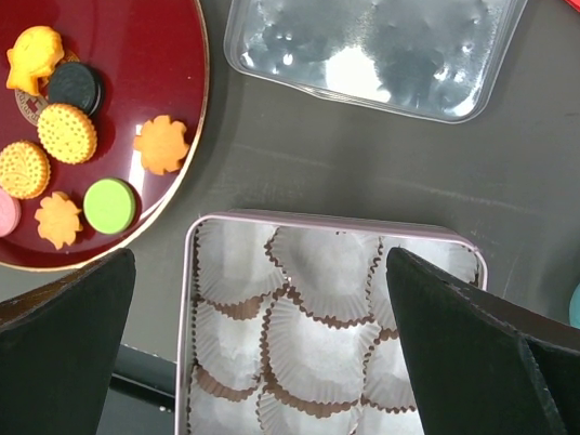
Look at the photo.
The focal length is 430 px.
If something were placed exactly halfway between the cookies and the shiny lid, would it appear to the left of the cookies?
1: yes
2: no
2: no
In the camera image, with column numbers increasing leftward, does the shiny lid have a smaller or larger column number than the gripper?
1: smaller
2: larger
1: smaller
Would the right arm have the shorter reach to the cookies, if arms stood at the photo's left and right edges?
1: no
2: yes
1: no
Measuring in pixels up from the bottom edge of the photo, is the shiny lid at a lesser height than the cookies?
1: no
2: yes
1: no
